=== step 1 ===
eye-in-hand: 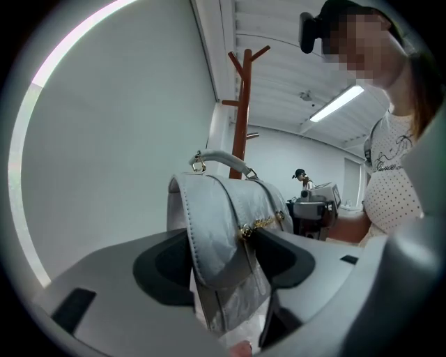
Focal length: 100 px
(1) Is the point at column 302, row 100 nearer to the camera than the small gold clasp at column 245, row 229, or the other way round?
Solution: small gold clasp at column 245, row 229
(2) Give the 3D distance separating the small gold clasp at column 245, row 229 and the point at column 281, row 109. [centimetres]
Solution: 297
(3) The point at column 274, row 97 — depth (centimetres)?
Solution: 179
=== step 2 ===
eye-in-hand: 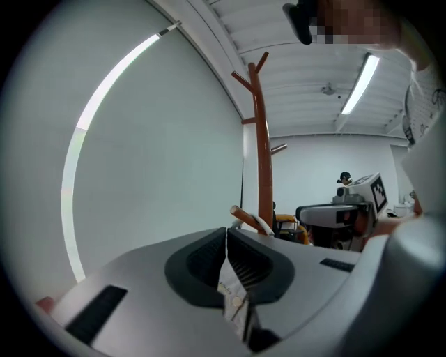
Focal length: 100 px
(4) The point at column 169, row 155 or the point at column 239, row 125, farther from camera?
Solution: point at column 239, row 125
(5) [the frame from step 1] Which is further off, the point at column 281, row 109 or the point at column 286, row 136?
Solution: point at column 286, row 136
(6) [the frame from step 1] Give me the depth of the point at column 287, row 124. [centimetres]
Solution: 262
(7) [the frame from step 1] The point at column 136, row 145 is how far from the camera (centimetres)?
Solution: 41
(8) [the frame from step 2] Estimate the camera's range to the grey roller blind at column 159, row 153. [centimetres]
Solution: 47
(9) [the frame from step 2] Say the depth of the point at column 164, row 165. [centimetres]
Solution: 50
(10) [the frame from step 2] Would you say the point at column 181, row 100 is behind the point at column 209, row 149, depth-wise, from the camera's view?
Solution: Nope
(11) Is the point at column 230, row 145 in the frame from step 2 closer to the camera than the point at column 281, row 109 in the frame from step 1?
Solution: Yep
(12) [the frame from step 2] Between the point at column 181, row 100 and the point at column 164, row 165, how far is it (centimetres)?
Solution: 46
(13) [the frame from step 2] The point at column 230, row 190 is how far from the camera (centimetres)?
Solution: 130
